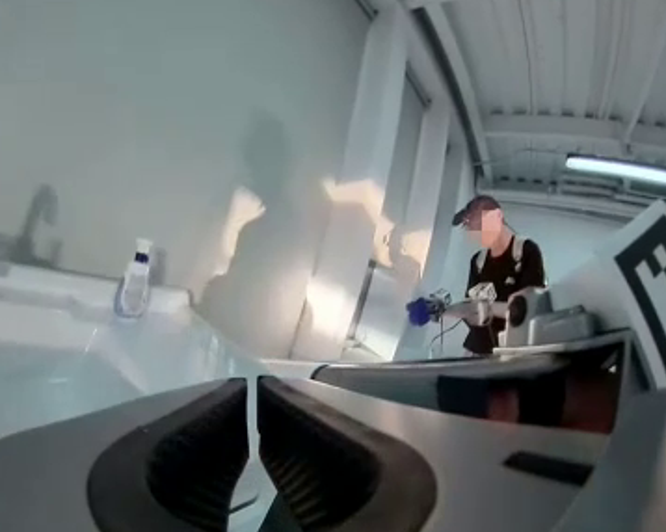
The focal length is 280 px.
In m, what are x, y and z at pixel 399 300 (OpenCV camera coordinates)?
(0.514, 0.265, 2.233)

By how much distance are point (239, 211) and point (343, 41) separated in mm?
1113

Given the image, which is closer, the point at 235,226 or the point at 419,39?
the point at 235,226

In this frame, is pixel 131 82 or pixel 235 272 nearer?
pixel 131 82

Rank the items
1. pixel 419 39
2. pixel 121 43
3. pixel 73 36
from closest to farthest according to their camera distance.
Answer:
pixel 73 36
pixel 121 43
pixel 419 39

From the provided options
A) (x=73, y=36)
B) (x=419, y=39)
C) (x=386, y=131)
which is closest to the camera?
(x=73, y=36)

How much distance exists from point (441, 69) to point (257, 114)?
1.970 meters

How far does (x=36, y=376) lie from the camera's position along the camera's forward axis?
0.233 meters

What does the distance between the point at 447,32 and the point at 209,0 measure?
1712mm

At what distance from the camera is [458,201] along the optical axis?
289.9cm

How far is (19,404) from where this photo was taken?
7.26 inches

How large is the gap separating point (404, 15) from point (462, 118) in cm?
154.5

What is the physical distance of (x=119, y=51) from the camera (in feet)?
1.520

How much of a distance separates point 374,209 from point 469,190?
2.627 metres

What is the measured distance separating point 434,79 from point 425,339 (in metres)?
2.292

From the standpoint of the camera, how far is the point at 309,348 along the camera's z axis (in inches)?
53.57

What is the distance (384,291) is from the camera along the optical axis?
2261 mm

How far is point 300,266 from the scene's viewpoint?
4.155 feet

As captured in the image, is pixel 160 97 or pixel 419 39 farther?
pixel 419 39

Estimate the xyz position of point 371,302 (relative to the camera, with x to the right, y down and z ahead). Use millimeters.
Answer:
(305, 286, 2278)

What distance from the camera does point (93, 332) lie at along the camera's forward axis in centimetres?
36.5

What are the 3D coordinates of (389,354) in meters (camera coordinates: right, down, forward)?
(0.453, 0.680, 2.200)

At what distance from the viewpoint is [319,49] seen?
1.102 metres
